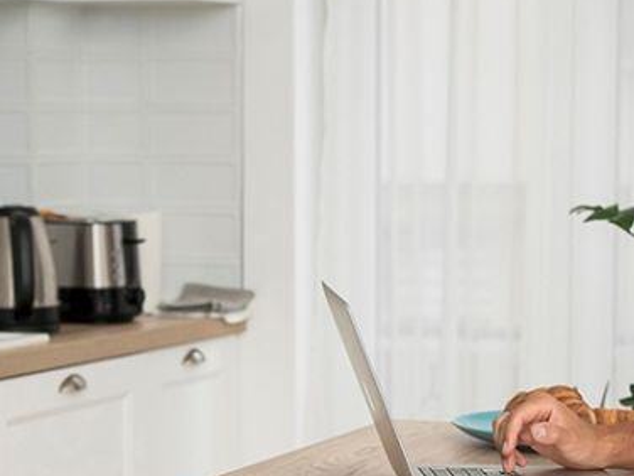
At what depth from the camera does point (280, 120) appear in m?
4.38

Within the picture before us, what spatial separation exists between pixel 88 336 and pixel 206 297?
1.66ft

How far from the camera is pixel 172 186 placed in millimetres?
4518

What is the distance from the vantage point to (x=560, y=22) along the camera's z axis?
4.24 m

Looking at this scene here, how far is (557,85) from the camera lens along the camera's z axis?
4.26 metres

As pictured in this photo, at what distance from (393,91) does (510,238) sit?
422 millimetres

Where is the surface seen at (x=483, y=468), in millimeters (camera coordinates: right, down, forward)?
(196, 272, 2324)

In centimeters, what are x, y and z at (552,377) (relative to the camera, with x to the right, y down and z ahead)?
(52, 31, 435)

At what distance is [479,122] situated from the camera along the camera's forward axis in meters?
4.35

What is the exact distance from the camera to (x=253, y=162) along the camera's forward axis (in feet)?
14.5

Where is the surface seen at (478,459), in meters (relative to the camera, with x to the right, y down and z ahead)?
(0.20, 0.27, 2.40)

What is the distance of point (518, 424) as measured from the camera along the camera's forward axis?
7.45 ft

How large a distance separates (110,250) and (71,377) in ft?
1.23

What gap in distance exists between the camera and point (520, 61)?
14.1 ft

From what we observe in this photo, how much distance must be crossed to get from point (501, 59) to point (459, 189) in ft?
0.99

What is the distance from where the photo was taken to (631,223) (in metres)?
3.69

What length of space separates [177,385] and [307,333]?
44 cm

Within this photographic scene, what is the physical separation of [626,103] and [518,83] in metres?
0.26
